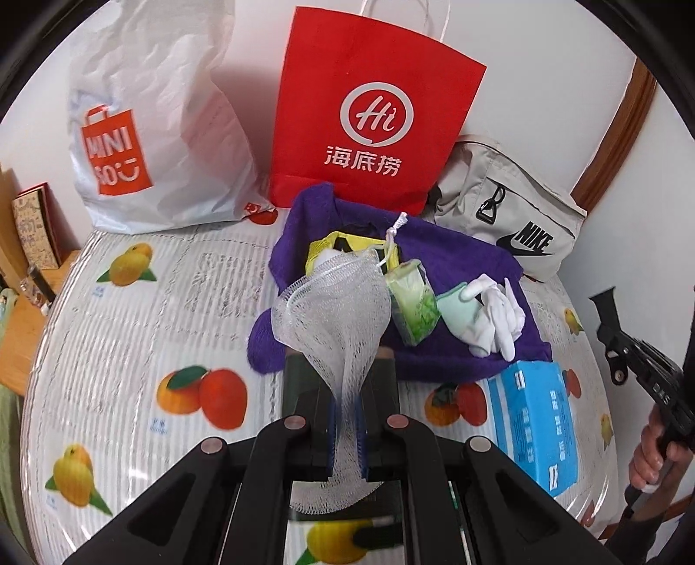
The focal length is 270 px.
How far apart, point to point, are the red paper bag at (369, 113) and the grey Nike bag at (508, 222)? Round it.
26 cm
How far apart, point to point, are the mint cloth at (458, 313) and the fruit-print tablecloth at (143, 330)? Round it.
35 cm
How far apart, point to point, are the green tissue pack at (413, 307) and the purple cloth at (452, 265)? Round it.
16 cm
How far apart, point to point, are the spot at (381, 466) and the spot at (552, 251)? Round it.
51 cm
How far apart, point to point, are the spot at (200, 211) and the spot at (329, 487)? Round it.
29 cm
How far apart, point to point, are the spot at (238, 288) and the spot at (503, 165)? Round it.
40 cm
